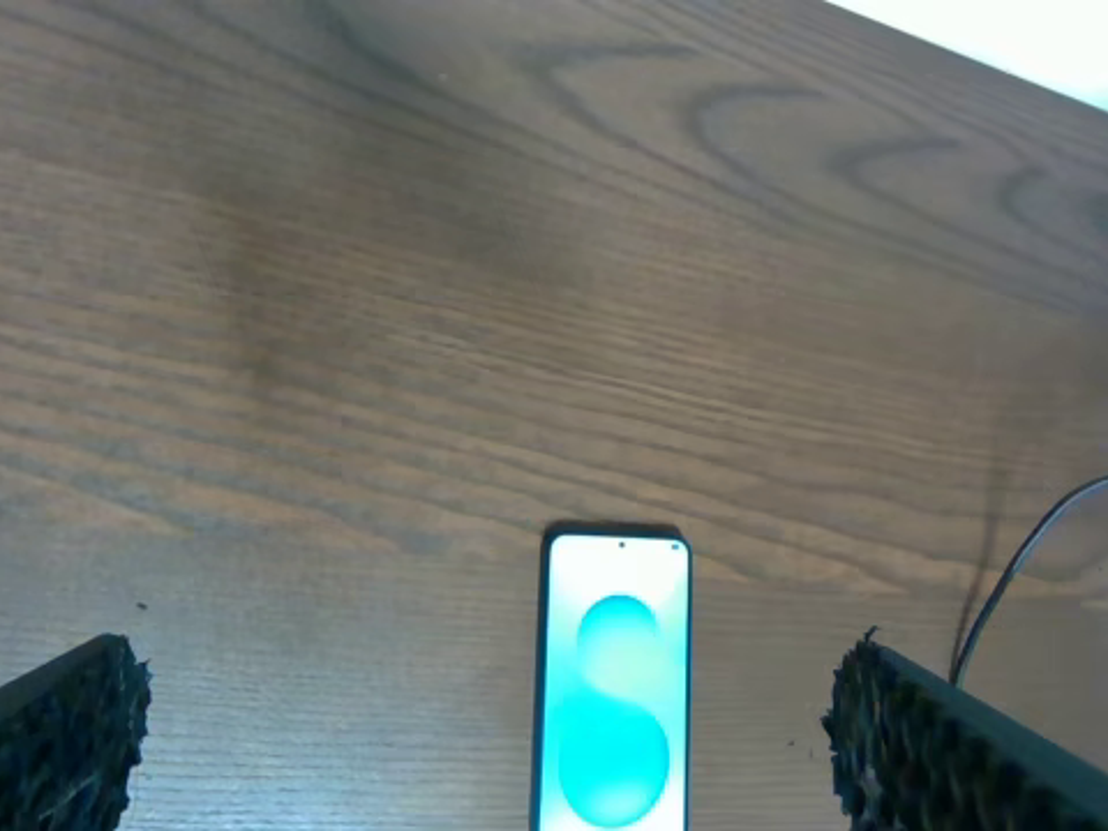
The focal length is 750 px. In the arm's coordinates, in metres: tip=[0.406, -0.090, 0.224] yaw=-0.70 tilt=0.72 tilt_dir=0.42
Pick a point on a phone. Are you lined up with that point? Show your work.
Phone: pixel (610, 783)
Where the gripper would land if it went straight down: (291, 588)
Offset right in the image: about 0.142 m
Offset up in the image: about -0.087 m
Image right, in the arm's axes = (cos(yaw), sin(yaw)) = (cos(-0.70), sin(-0.70)) = (0.765, -0.644)
Image up, in the arm's axes = (-sin(yaw), cos(yaw)) = (0.644, 0.765)
Move = offset right * image right + offset up * image up = 0.142 * (0.765, -0.644) + (-0.087) * (0.644, 0.765) = (0.053, -0.158) m
Target = tip + move = (0.406, -0.090) + (0.053, -0.158) = (0.459, -0.248) m
Distance to move = sqrt(0.053^2 + (-0.158)^2) = 0.167 m
Lined up (within 0.02 m)? 0.167 >= 0.02, so no
